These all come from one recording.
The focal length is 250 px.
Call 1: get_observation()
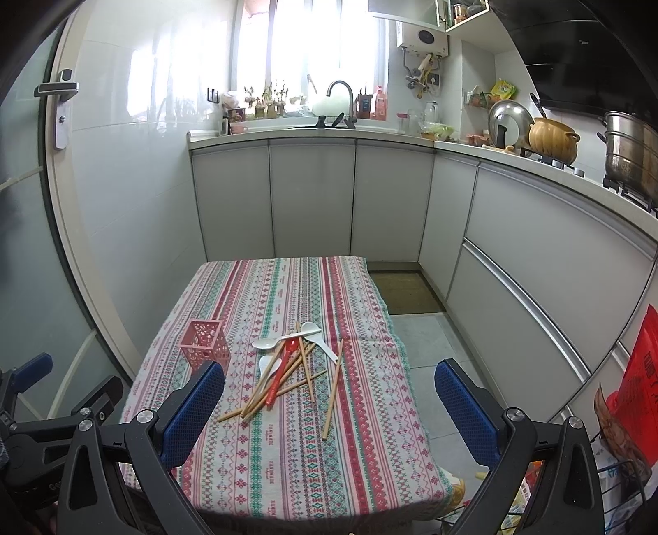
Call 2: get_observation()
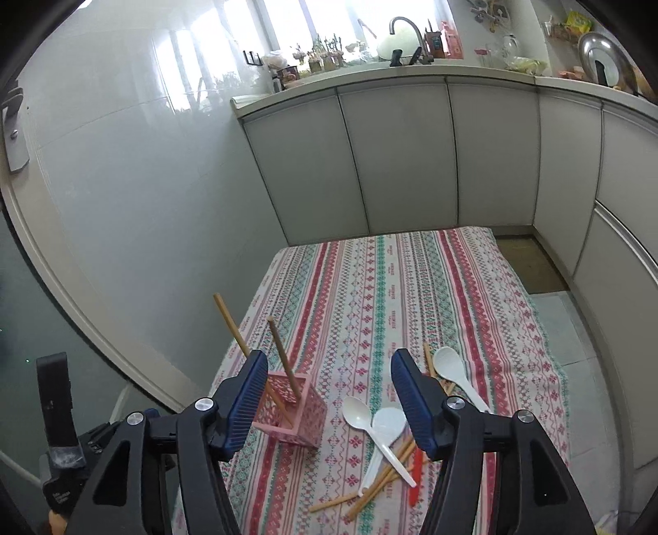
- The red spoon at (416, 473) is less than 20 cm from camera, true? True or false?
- False
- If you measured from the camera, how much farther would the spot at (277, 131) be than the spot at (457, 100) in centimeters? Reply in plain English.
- The range offset of the spot at (277, 131) beyond the spot at (457, 100) is 20.9 cm.
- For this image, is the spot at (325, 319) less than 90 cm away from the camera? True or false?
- True
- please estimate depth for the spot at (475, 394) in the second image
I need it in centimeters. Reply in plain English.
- The distance from the camera to the spot at (475, 394) in the second image is 30.0 cm.
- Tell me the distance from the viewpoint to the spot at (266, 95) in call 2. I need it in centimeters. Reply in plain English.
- The camera depth at the spot at (266, 95) in call 2 is 101.1 cm.
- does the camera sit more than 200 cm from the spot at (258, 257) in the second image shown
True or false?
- False
